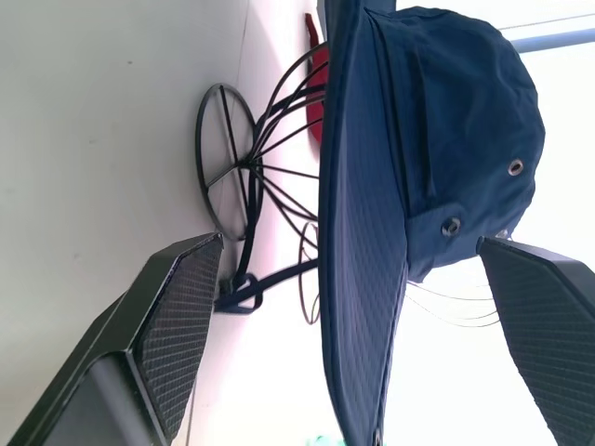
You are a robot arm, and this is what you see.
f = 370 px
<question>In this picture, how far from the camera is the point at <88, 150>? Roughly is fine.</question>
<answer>13 cm.</answer>
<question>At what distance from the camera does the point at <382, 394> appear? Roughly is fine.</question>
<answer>It's roughly 13 cm from the lens.</answer>
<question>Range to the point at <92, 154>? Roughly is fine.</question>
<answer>The depth is 13 cm.</answer>
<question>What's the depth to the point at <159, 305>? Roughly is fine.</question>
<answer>Somewhere near 6 cm.</answer>
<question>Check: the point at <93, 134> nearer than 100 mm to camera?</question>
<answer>No</answer>
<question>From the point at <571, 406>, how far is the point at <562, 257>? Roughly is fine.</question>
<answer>Estimated: 3 cm.</answer>
